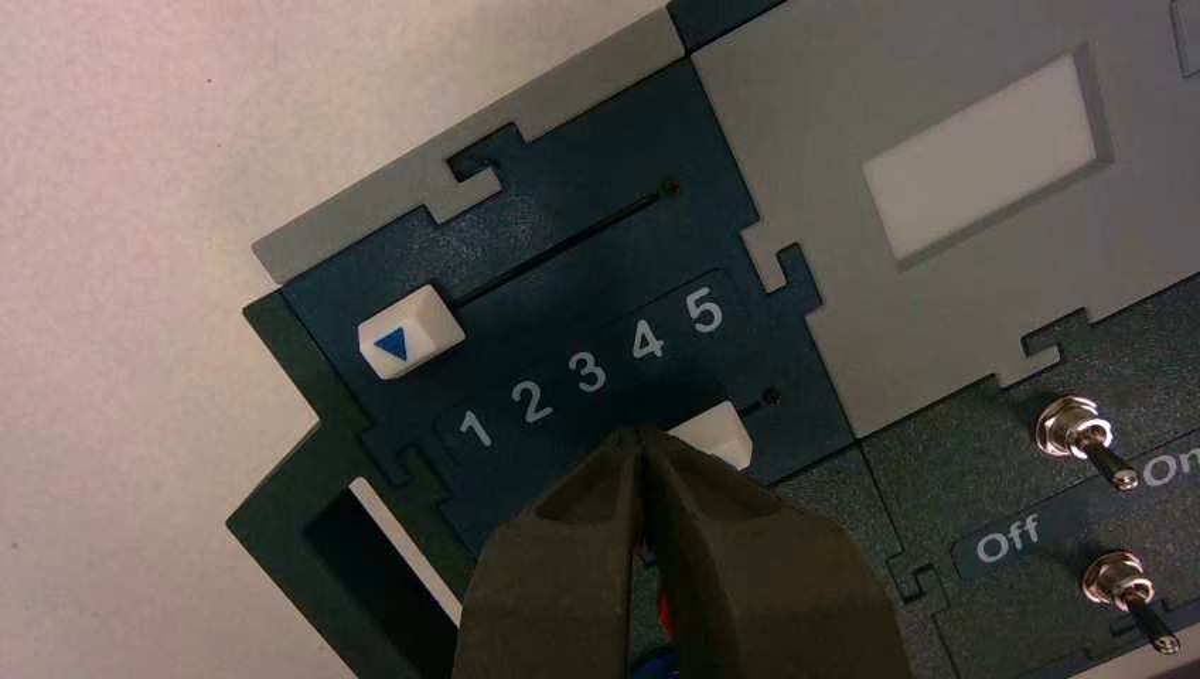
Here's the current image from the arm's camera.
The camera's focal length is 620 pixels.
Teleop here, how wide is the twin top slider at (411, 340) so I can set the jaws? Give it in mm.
Probably around 19 mm.
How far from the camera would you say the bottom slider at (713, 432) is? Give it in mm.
It's roughly 141 mm from the lens.
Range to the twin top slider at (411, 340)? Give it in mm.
About 121 mm.
